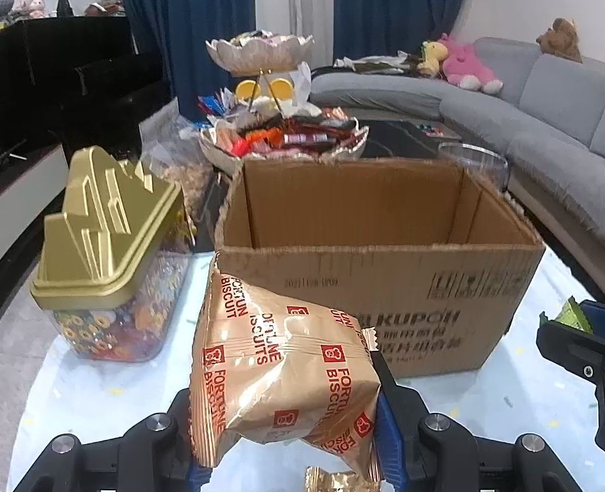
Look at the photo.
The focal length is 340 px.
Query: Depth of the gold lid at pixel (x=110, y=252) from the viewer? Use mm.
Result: Roughly 257 millimeters
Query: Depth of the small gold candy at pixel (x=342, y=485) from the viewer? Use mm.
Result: Roughly 201 millimeters
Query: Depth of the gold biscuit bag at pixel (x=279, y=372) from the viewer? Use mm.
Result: Roughly 83 millimeters
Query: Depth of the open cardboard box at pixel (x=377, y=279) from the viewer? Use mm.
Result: Roughly 207 millimeters
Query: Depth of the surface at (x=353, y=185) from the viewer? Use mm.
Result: Roughly 327 millimeters
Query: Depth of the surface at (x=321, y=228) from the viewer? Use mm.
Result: Roughly 355 millimeters
